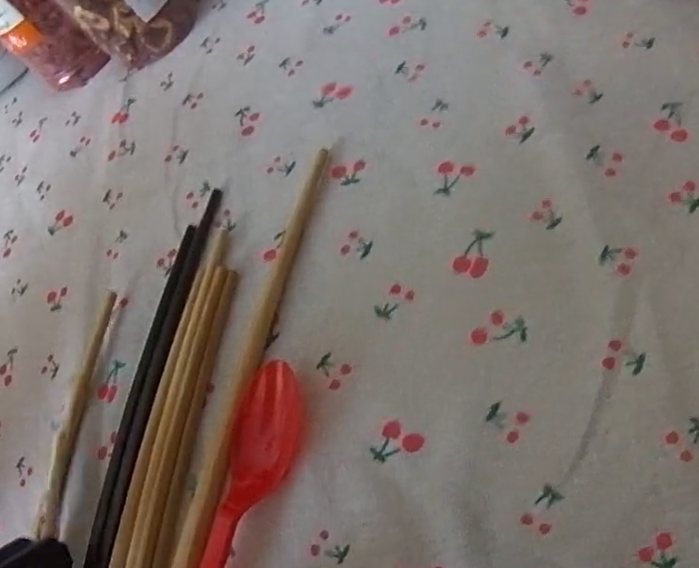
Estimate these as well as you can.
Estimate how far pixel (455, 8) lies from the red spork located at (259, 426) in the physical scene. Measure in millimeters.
194
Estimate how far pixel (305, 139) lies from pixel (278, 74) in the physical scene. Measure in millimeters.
49
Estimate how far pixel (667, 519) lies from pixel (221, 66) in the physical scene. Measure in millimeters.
280
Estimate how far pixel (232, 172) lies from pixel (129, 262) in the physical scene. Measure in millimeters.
59
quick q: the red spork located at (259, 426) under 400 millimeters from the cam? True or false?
True
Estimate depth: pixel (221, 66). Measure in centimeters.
32.1
